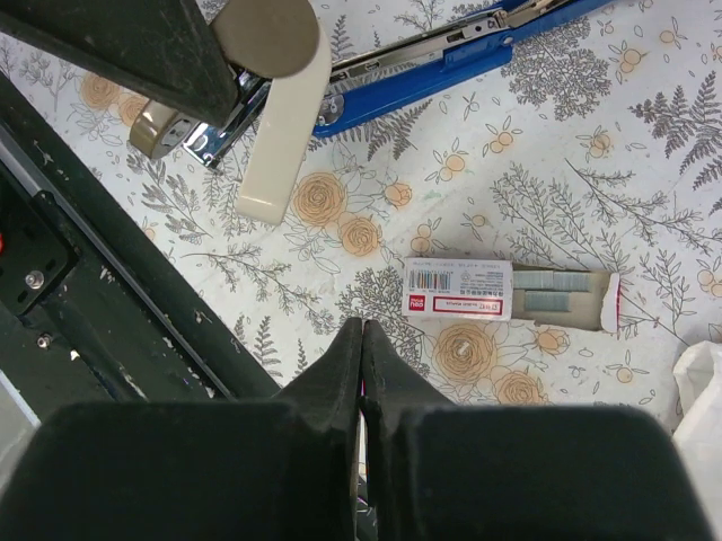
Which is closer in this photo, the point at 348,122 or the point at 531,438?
the point at 531,438

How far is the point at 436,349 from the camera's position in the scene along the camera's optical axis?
29.4 cm

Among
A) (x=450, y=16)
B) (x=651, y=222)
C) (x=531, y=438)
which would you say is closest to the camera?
(x=531, y=438)

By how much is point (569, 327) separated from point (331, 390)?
23.6 centimetres

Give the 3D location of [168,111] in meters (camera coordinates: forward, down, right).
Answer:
(0.125, -0.047, -0.056)

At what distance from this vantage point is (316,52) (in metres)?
0.126

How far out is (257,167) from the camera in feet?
0.443

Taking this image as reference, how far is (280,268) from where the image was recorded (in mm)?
319

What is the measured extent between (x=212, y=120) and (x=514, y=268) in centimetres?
21.7

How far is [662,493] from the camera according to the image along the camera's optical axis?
0.029 metres

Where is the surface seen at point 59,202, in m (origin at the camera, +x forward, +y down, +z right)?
(0.363, -0.061, -0.254)

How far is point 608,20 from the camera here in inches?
11.45

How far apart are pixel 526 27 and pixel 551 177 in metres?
0.096

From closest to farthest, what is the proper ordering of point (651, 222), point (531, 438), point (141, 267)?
point (531, 438)
point (651, 222)
point (141, 267)

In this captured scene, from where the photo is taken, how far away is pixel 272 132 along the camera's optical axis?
131 millimetres

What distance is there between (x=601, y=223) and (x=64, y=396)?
0.408 metres

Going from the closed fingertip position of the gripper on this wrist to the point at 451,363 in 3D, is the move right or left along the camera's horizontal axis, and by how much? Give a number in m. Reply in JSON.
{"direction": "right", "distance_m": 0.058}

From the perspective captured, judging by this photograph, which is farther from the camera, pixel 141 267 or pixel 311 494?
pixel 141 267

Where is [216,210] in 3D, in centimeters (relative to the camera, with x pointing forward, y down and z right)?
(33.2, -4.9, -11.2)

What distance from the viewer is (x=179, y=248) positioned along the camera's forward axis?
0.335m

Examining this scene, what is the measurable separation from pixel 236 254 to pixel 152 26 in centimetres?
22.4

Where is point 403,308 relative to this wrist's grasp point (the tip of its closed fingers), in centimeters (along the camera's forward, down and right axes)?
(13.2, 0.2, 2.5)

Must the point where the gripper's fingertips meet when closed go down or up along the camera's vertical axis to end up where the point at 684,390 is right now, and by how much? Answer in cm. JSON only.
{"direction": "down", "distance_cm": 4.9}

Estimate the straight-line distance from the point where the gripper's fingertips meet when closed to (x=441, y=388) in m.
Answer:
0.160

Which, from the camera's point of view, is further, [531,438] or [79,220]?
[79,220]

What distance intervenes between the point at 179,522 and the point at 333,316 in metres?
0.280

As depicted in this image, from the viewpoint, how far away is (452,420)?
0.033m
